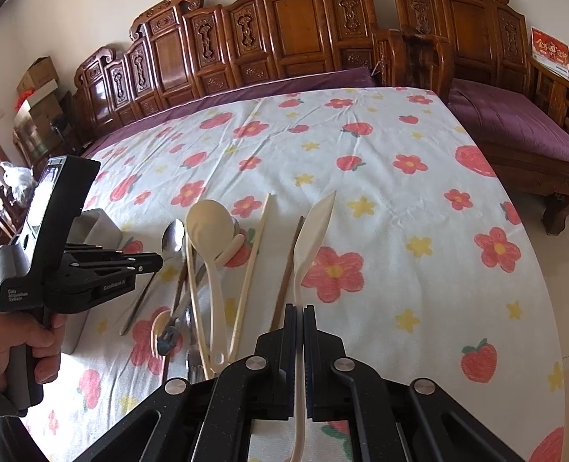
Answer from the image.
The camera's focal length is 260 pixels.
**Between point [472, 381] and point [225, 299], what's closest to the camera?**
point [472, 381]

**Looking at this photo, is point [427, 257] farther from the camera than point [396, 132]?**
no

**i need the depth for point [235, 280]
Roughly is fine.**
approx. 9 in

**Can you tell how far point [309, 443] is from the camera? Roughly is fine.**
approx. 5 in

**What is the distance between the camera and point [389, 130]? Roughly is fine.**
approx. 14 in

